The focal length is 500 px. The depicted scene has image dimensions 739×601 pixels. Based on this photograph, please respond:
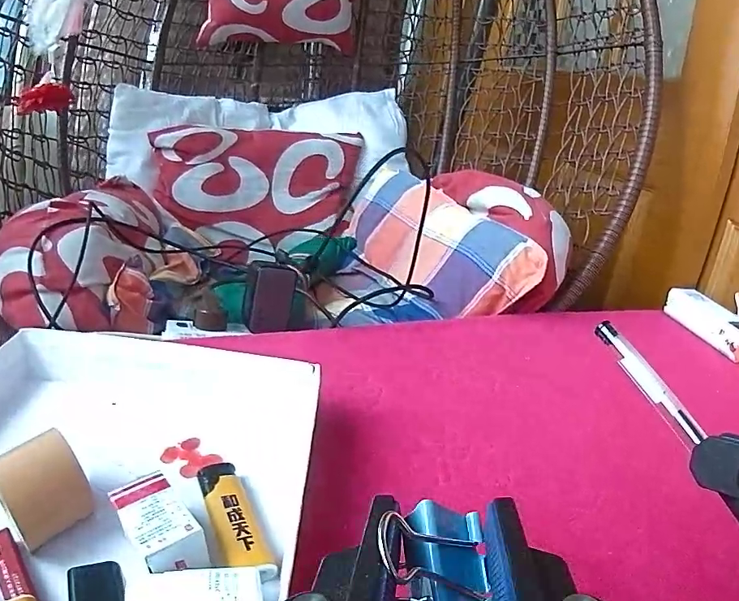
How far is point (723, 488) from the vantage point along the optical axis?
130mm

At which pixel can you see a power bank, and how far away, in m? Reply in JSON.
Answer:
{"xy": [714, 330], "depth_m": 0.554}

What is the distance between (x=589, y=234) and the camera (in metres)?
0.653

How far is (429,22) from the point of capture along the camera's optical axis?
3.067ft

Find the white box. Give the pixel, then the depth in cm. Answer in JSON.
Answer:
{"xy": [66, 358], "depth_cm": 33.7}

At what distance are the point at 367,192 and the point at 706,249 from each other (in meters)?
0.583

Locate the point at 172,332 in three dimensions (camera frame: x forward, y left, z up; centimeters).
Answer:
(43.8, 18.3, -2.3)

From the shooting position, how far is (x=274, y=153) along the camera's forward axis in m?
0.844

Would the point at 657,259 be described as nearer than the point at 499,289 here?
No

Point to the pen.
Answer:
(656,398)

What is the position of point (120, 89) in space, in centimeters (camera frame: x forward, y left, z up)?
(77.9, 45.9, 40.1)

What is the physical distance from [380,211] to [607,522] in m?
0.577

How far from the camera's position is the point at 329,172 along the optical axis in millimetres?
875

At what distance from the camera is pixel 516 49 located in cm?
86.1

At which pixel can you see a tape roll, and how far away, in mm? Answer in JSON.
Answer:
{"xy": [37, 488], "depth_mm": 195}

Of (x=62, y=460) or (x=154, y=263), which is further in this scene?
(x=154, y=263)

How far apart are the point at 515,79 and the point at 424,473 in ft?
2.602

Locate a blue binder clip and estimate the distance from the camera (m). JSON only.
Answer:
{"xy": [446, 578], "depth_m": 0.093}

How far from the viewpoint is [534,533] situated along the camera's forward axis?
26.0 centimetres

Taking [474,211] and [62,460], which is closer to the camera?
[62,460]

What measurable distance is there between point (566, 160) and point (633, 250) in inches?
7.44

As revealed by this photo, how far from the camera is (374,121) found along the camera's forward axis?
0.940 meters
